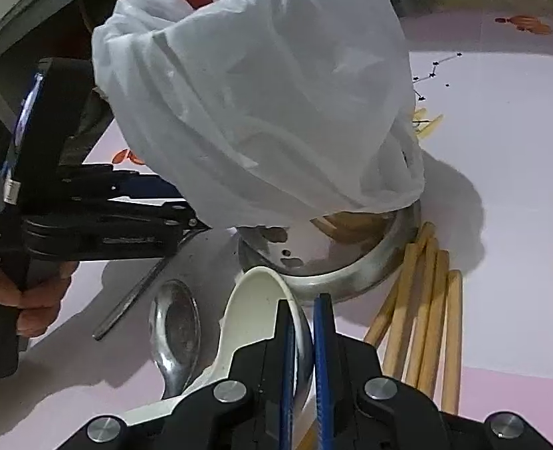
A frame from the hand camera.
<question>Pixel 229,161 and pixel 462,56: which one is nearer to the camera?
(a) pixel 229,161
(b) pixel 462,56</question>
<answer>(a)</answer>
<question>How far from the camera would you say pixel 213,136 is?
(a) 14 cm
(b) 8 cm</question>
<answer>(a)</answer>
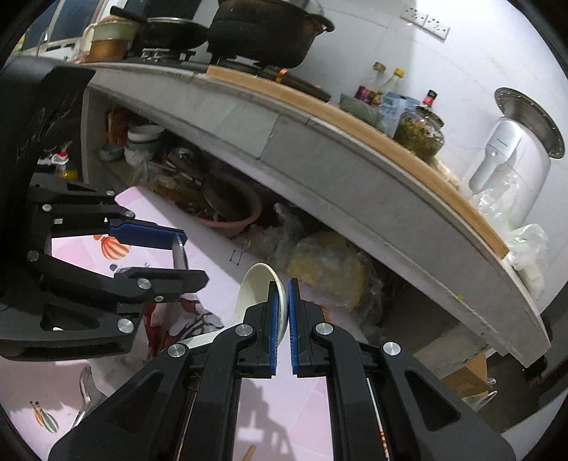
<question>Pixel 386,355 and pixel 455,312: which one is nearer to the camera?
(a) pixel 386,355
(b) pixel 455,312</question>
<answer>(a)</answer>
<question>How far from the camera would you say pixel 278,373 is?
(a) 17 cm
(b) 47 cm
(c) 11 cm
(d) 28 cm</question>
<answer>(d)</answer>
